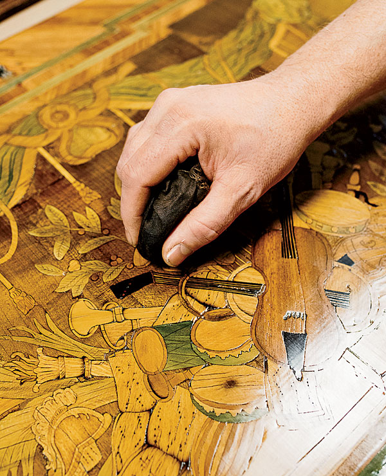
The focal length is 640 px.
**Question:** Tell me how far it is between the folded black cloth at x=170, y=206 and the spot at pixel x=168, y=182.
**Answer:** 1.5 centimetres

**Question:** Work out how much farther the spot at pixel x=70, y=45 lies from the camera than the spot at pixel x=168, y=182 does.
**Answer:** 13.9 centimetres

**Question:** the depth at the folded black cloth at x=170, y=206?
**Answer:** 37.2 centimetres

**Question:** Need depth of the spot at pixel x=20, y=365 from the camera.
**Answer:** 36.6 centimetres

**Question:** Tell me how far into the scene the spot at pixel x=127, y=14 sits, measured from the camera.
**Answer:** 53.9 centimetres

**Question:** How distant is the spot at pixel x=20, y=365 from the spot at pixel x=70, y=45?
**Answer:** 27.0 centimetres

